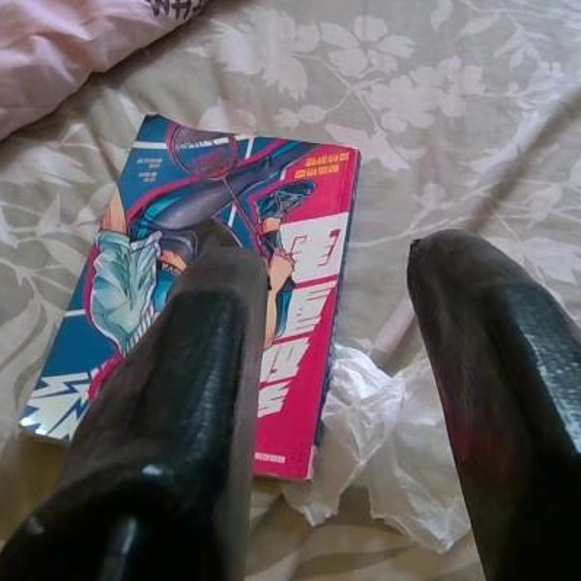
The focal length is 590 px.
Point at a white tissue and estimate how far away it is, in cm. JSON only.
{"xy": [384, 443], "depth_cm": 29.8}
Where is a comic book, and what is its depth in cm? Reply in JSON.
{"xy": [196, 190], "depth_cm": 37.6}
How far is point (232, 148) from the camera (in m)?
0.395
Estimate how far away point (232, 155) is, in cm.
39.2
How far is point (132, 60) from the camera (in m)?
0.447
